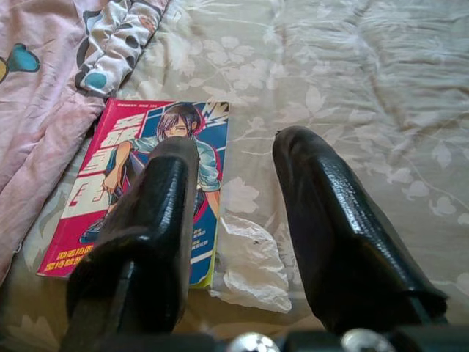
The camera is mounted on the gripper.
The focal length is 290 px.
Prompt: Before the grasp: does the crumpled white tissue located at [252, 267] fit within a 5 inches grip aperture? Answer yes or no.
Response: yes

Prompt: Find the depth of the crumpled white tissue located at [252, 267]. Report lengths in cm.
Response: around 23.9 centimetres

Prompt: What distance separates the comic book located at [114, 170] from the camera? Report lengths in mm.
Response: around 288 millimetres

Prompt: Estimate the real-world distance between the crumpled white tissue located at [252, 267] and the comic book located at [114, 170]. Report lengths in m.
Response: around 0.162 metres

